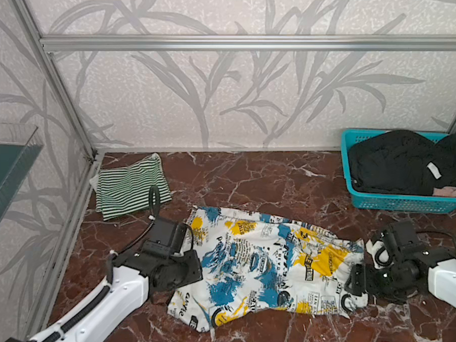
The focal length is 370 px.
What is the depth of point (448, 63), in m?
1.05
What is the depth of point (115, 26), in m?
0.95
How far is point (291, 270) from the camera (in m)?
0.94
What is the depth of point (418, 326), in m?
0.88
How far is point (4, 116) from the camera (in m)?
0.86
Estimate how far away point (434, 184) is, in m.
1.03
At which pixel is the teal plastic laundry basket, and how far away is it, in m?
(448, 199), 1.027 m
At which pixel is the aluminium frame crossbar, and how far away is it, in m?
(50, 42), 0.957 m
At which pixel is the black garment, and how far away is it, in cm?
(404, 162), 106.6 cm
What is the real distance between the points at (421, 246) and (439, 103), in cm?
63.1
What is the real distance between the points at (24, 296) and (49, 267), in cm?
10.6
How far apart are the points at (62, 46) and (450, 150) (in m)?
1.12
